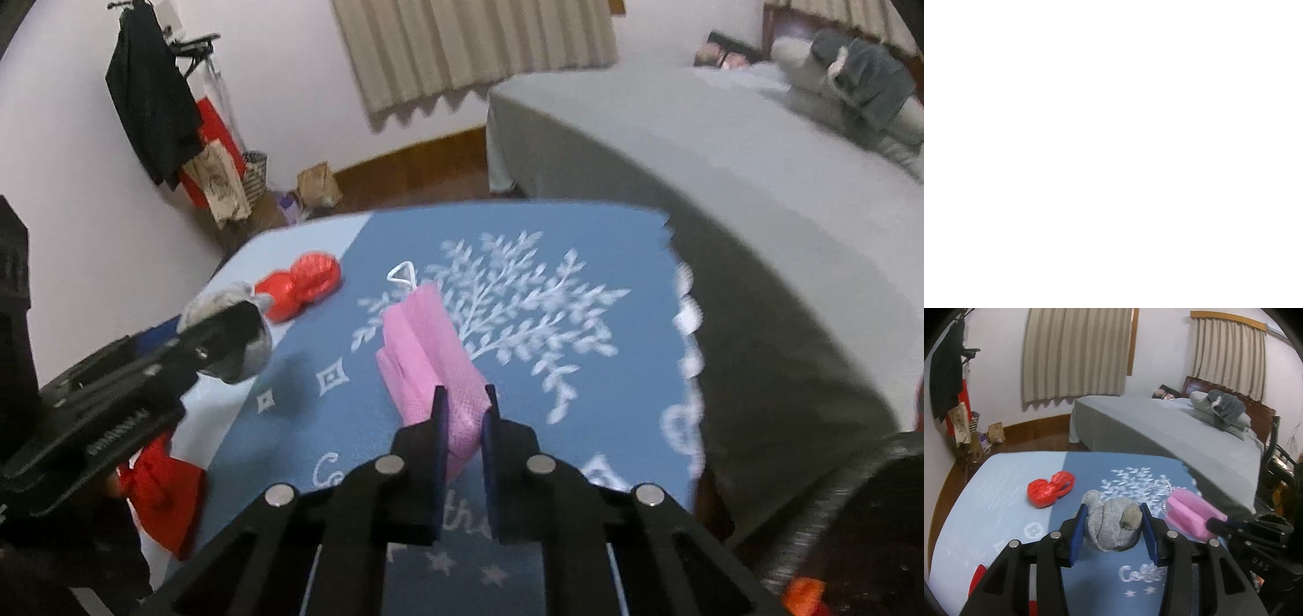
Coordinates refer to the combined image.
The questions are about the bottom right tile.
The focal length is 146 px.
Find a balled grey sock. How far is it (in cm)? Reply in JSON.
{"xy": [1111, 525], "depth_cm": 9.6}
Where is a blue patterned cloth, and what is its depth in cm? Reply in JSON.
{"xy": [1130, 587], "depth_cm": 13.9}
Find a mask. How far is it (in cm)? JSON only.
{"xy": [1189, 514], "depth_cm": 15.3}
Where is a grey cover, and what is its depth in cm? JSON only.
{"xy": [1161, 427], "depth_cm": 81.7}
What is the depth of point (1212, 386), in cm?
173.5
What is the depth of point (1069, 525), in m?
0.087
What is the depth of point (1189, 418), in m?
1.235
